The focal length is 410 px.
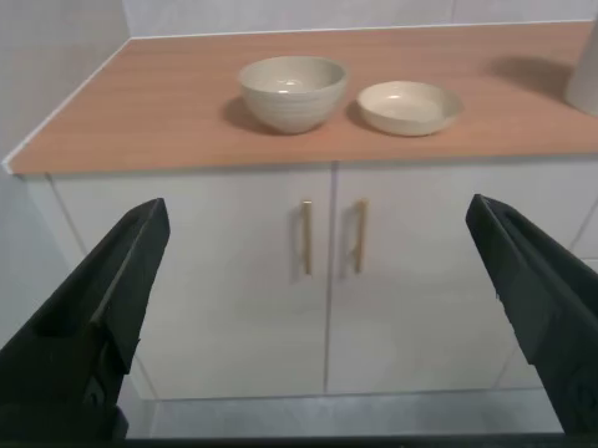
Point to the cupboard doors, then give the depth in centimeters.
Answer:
(319,286), 70.5 centimeters

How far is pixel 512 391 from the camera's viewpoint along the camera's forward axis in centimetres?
105.6

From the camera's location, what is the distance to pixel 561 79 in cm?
70.9

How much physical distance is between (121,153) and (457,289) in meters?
0.584

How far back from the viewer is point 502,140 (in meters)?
0.529

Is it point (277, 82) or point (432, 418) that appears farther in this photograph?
point (432, 418)

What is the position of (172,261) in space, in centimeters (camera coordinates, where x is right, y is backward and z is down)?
(-20.1, -64.4, 6.1)

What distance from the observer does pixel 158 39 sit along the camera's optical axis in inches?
37.32

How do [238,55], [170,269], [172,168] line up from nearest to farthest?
1. [172,168]
2. [170,269]
3. [238,55]

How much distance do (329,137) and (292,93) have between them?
0.088m

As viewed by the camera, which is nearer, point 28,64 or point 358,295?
point 28,64

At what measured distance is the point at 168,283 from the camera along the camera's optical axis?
677 millimetres

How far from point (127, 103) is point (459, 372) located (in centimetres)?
87.0

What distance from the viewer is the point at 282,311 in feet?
2.445

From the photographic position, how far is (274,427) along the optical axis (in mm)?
993

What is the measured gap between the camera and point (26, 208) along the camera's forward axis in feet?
1.834

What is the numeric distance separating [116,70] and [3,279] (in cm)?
44.8

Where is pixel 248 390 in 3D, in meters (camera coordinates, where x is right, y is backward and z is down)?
(-0.117, -0.938, 0.387)
